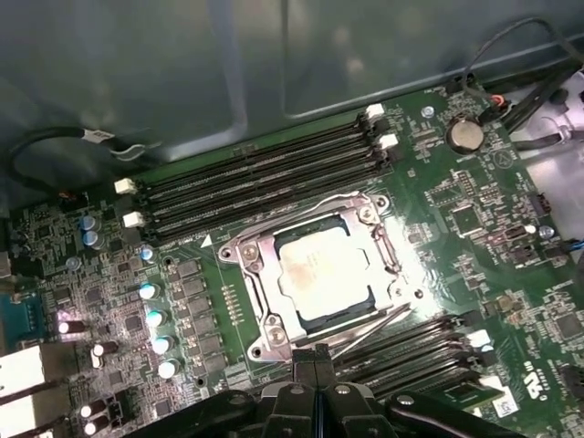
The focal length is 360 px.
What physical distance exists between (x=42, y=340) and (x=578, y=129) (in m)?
0.358

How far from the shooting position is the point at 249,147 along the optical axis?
0.716 feet

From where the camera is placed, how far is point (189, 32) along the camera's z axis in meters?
0.137

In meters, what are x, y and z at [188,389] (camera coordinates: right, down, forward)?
(-0.052, 0.086, 0.186)

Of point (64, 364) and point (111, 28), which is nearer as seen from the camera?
point (111, 28)

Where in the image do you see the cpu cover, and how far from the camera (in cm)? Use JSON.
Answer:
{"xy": [386, 267], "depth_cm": 19.9}

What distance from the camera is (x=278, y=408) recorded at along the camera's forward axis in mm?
100

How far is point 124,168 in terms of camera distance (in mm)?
206

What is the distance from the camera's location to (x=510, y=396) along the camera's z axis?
0.623 ft

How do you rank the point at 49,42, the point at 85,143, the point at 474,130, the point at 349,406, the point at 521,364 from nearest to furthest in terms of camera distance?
the point at 349,406 → the point at 49,42 → the point at 85,143 → the point at 521,364 → the point at 474,130

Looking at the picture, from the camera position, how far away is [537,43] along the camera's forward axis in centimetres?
23.0

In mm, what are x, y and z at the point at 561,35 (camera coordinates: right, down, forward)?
(164, -113, 216)

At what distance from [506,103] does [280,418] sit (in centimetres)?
21.6

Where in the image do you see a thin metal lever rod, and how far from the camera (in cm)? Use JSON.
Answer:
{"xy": [378, 327], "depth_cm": 19.4}

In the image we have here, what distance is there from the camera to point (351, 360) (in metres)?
0.189

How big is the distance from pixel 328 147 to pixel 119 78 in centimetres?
11.7

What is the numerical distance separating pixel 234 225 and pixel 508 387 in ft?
0.566

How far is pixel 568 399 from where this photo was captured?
0.626 feet

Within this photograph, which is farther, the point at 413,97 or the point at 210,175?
the point at 413,97
